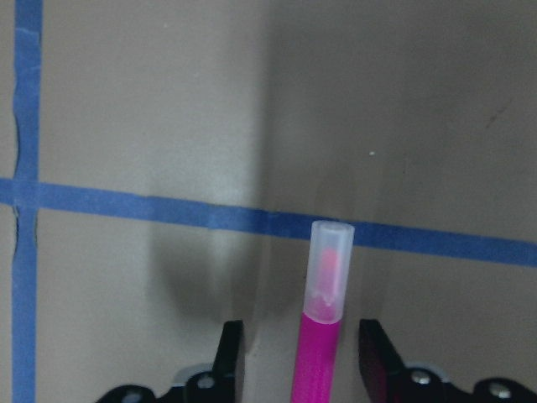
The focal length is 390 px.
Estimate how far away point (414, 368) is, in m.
0.114
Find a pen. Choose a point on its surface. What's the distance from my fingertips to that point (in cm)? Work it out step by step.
Where the fingertips would meet: pixel (300, 342), depth: about 16.0 cm
Pen: pixel (331, 245), depth: about 14.0 cm
Forward = object depth - fingertip depth = 14.0 - 16.0 = -2.0 cm
Right of the fingertips: about 0.9 cm
Down from the fingertips: about -4.2 cm
Distance = sqrt(forward^2 + right^2 + down^2) = sqrt((-2.0)^2 + 0.9^2 + (-4.2)^2) = 4.7 cm
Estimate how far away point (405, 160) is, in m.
0.146
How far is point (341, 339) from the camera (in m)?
0.159
